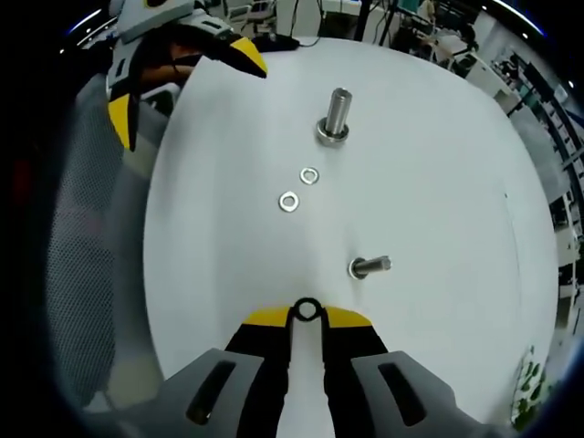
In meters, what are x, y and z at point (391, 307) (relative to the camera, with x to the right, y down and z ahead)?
(0.090, 0.081, 0.161)

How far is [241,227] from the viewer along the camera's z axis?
0.586 feet

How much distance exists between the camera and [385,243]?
0.587 feet

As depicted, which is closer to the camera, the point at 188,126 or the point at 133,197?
the point at 133,197

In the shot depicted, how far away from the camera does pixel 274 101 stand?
0.229 m

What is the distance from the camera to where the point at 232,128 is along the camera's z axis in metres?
0.214

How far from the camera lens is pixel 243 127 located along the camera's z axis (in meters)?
0.214

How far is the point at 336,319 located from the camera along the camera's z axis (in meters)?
0.092

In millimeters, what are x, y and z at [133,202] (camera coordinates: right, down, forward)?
(-209, -27, 179)

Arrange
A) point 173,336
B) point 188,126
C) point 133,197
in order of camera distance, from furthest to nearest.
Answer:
point 188,126
point 133,197
point 173,336

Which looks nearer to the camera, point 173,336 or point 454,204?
point 173,336

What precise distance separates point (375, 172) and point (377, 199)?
34 mm

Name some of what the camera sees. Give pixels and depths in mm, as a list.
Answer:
- washer (309, 302): 126 mm

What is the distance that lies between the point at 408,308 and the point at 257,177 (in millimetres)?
207

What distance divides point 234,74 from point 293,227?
301 millimetres

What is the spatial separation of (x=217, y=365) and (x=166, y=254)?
6.41 inches

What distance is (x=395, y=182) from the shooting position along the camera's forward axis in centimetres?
19.9

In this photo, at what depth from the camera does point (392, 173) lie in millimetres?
202
